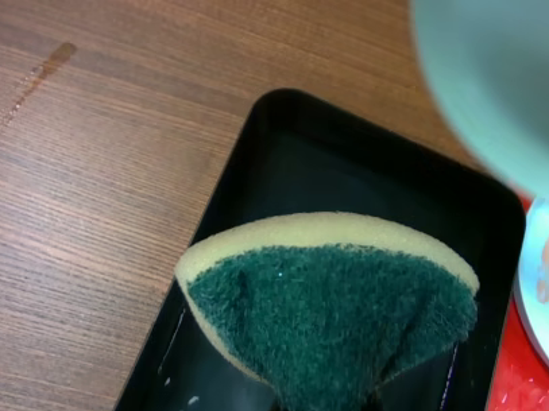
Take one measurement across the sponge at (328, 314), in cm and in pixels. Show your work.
Real size ≈ 4.1 cm
Edge pixels: (252, 376), (426, 236)
Size in pixels = √((426 - 252)² + (376 - 236)²) = 223 px
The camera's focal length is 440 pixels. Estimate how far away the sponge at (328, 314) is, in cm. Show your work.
Depth = focal length × real size / size in pixels = 440 × 4.1 / 223 = 8.1 cm
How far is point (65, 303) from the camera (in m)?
0.245
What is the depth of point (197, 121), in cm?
28.9
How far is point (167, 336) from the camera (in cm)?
24.3
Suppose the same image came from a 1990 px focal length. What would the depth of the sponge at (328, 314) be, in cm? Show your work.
Depth = focal length × real size / size in pixels = 1990 × 4.1 / 223 = 36.6 cm
